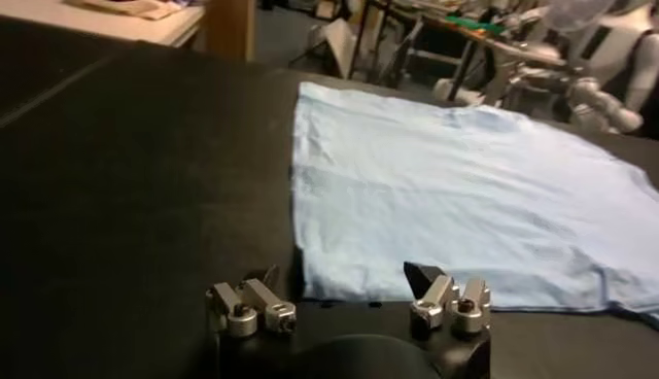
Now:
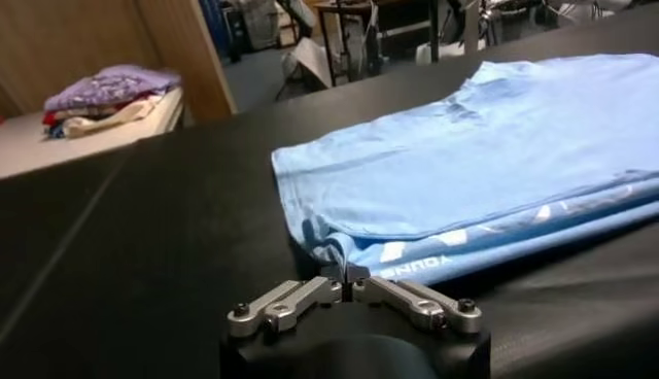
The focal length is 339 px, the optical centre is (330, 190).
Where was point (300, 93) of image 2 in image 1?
[315, 70]
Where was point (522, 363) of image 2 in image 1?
out of view
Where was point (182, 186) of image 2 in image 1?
[171, 112]
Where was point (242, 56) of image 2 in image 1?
[274, 6]
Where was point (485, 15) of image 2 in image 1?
[512, 80]
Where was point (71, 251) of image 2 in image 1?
[15, 127]
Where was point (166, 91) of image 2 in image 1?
[189, 4]
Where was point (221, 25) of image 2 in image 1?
out of view
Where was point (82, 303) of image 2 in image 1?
[5, 193]
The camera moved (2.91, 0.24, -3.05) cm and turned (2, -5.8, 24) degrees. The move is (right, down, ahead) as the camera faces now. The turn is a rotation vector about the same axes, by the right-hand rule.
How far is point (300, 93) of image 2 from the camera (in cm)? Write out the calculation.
Match in image 1: (315, 70)
Lens distortion: small
With the camera's turn undone = (315, 70) rotated by (-2, 5.8, -24) degrees = (304, 93)
Parallax in x = 304 - 300 = 4 px, too small to triangulate
Depth: about 339.2 cm
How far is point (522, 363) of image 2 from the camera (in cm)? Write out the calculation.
Match in image 1: out of view, so can't triangulate
Depth: about 18.9 cm
